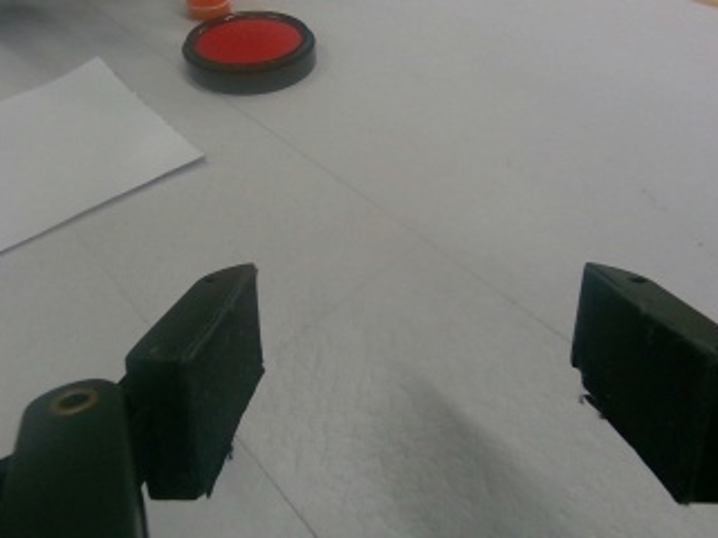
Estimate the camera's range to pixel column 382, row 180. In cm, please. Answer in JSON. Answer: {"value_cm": 20.1}
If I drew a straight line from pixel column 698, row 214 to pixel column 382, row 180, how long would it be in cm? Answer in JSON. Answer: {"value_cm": 12.6}
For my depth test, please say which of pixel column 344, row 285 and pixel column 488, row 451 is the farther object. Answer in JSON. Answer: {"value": "pixel column 344, row 285"}
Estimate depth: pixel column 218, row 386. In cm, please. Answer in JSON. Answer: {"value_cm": 7.7}
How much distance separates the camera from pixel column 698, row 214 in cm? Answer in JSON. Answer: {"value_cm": 18.7}
